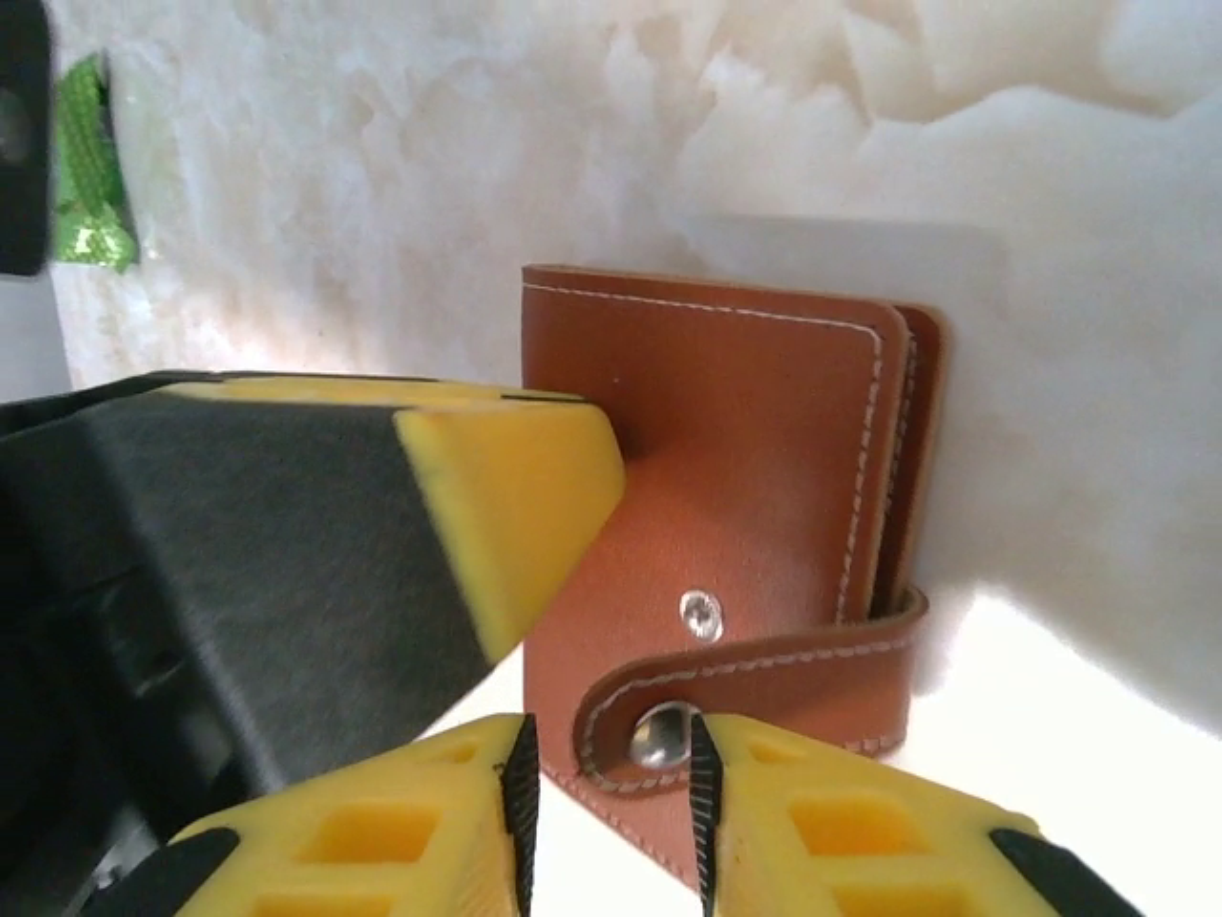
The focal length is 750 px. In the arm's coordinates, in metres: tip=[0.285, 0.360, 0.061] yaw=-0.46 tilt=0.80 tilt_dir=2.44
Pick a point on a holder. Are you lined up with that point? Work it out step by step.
Holder: at (745, 478)
Spot straight below the gripper: (623, 745)
Error right in the picture ~ -0.005 m (measured in the arm's xy plane; from this camera angle, the point appears right of the landing spot)
Error up in the picture ~ 0.026 m
Picture right, in the arm's axes = (cos(yaw), sin(yaw)) = (cos(-0.46), sin(-0.46)) = (0.896, -0.444)
Picture up, in the arm's axes = (-sin(yaw), cos(yaw)) = (0.444, 0.896)
Move = error right * picture right + error up * picture up = -0.005 * (0.896, -0.444) + 0.026 * (0.444, 0.896) = (0.007, 0.026) m
New position = tip + move = (0.285, 0.360) + (0.007, 0.026) = (0.292, 0.386) m
Distance to move = sqrt(0.007**2 + 0.026**2) = 0.027 m
Lined up (within 0.02 m)? 0.027 >= 0.02, so no
